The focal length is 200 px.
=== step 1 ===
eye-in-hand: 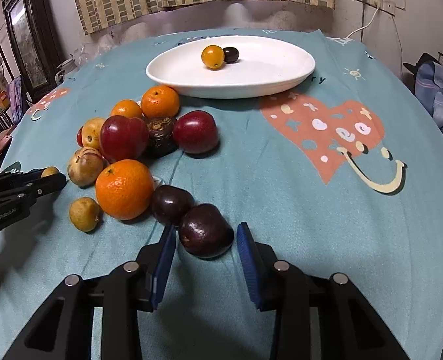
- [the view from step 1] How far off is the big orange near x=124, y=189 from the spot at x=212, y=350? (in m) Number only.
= 0.115
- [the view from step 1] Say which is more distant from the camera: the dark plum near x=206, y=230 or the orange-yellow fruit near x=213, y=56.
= orange-yellow fruit
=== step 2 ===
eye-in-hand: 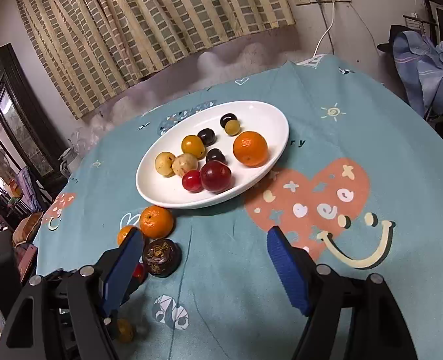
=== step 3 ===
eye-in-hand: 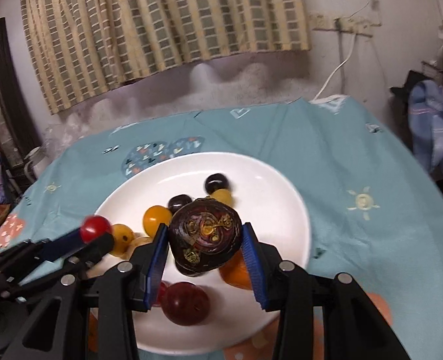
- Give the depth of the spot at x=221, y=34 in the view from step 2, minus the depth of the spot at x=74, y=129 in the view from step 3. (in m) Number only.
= -0.273
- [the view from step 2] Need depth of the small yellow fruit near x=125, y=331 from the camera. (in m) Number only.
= 0.149
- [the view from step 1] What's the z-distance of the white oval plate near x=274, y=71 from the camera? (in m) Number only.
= 0.271
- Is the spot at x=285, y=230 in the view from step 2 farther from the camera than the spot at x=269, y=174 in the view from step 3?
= No.
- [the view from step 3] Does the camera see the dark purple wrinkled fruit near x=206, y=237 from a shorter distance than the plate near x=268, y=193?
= Yes.
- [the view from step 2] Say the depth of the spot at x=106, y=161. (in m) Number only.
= 0.505
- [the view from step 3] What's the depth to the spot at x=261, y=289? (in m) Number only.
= 0.068
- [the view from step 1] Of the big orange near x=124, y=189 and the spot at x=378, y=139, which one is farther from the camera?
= spot at x=378, y=139
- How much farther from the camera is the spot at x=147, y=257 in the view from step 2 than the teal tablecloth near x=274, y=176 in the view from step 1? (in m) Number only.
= 0.050
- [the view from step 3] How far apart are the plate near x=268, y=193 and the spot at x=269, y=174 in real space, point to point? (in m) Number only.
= 0.023
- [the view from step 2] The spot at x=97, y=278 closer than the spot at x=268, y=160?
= Yes.
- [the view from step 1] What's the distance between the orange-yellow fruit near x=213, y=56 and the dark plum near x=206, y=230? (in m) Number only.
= 0.269
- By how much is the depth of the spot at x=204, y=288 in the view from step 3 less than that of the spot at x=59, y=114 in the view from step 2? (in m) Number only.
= 0.976
